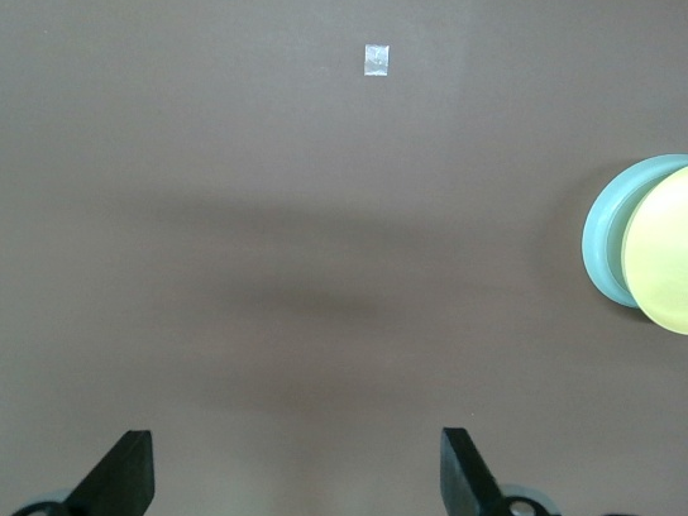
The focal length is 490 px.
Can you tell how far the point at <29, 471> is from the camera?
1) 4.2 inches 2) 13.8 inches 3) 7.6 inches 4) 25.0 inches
4
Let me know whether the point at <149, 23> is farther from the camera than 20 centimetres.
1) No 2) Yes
2
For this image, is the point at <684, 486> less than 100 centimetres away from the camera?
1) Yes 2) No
1
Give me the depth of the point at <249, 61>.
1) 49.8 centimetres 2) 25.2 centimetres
1
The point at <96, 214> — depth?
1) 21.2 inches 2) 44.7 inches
1
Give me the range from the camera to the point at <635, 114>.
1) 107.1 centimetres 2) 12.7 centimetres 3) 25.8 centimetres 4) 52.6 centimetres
4
